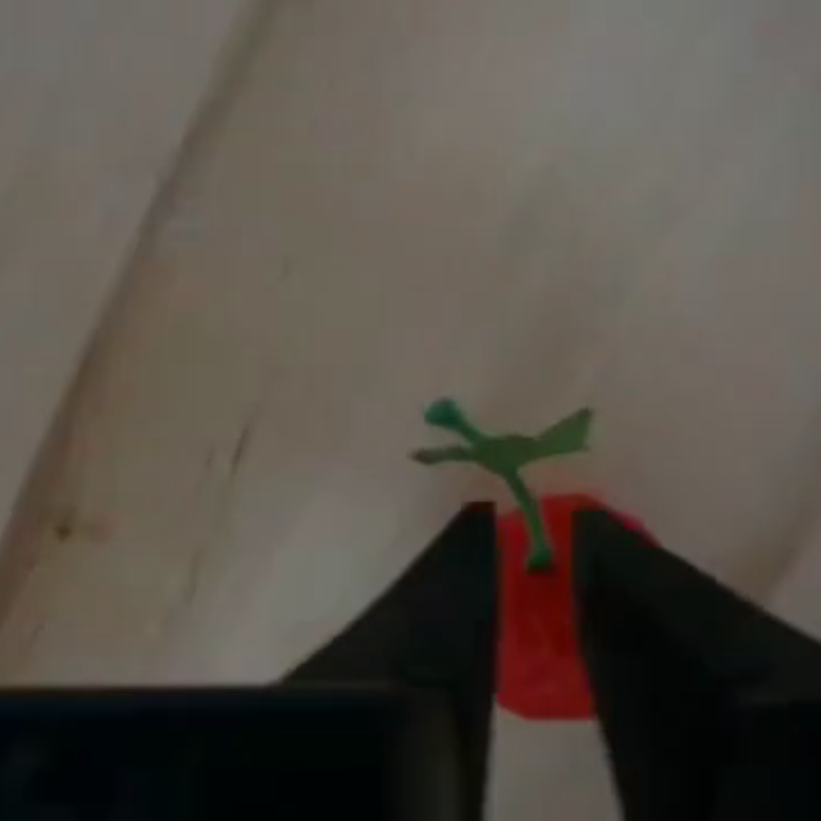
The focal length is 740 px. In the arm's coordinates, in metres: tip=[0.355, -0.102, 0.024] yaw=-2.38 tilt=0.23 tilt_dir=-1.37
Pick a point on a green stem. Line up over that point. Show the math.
Green stem: at (511, 452)
Where the gripper would land: (508, 505)
Error right in the image: about 0.003 m
Error up in the image: about 0.007 m
Image right, in the arm's axes = (cos(yaw), sin(yaw)) = (cos(-2.38), sin(-2.38)) = (-0.724, -0.690)
Image up, in the arm's axes = (-sin(yaw), cos(yaw)) = (0.690, -0.724)
Move = error right * image right + error up * image up = 0.003 * (-0.724, -0.690) + 0.007 * (0.690, -0.724) = (0.003, -0.007) m
New position = tip + move = (0.355, -0.102) + (0.003, -0.007) = (0.358, -0.109) m
Distance to move = sqrt(0.003^2 + (-0.007)^2) = 0.008 m
Lined up before moving (within 0.02 m)? 0.008 < 0.02, so yes
